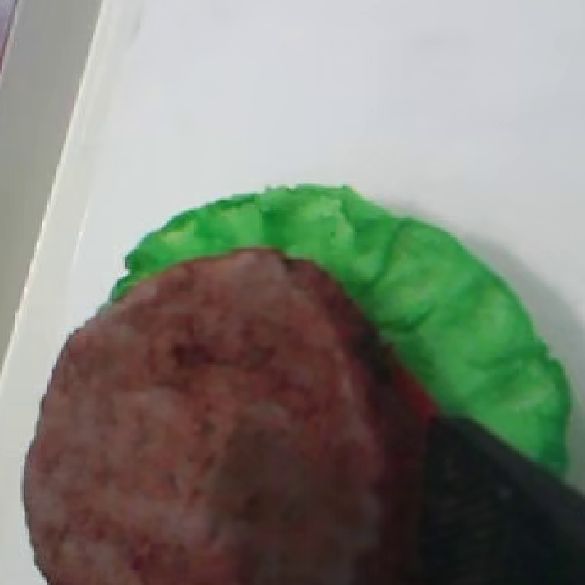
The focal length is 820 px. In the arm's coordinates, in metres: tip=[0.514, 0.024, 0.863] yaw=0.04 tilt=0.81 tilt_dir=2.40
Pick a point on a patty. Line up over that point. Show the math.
Patty: at (212, 497)
Spot straight below the gripper: (299, 463)
Offset right in the picture ~ -0.018 m
Offset up in the picture ~ -0.007 m
Picture right, in the arm's axes = (cos(yaw), sin(yaw)) = (cos(0.04), sin(0.04)) = (0.999, 0.040)
Picture up, in the arm's axes = (-sin(yaw), cos(yaw)) = (-0.040, 0.999)
Move = offset right * picture right + offset up * picture up = -0.018 * (0.999, 0.040) + (-0.007) * (-0.040, 0.999) = (-0.018, -0.008) m
Goal = tip + move = (0.514, 0.024) + (-0.018, -0.008) = (0.496, 0.016) m
Distance to move = sqrt((-0.018)**2 + (-0.008)**2) = 0.01970 m
Already lined up (within 0.02 m)? 0.01970 < 0.02, so yes
